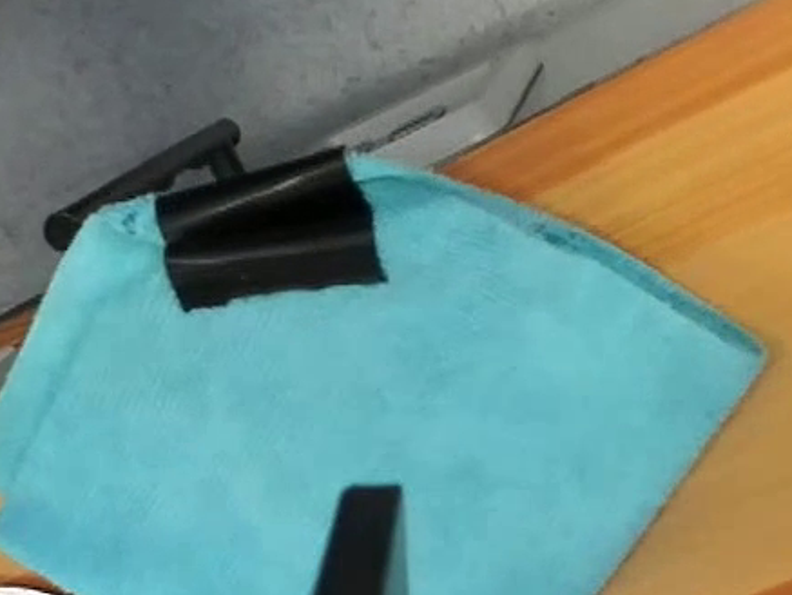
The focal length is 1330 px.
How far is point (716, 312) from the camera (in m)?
0.329
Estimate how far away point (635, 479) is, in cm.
33.5
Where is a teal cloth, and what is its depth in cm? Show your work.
Location: (517, 383)
Edges: (54, 278), (618, 560)
Size in the image = √((618 - 54)² + (560 - 278)²) = 631 px
Real size ≈ 15.9 cm
Distance = focal length × real size / size in the image = 1330 × 15.9 / 631 = 33.5 cm
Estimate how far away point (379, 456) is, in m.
0.338
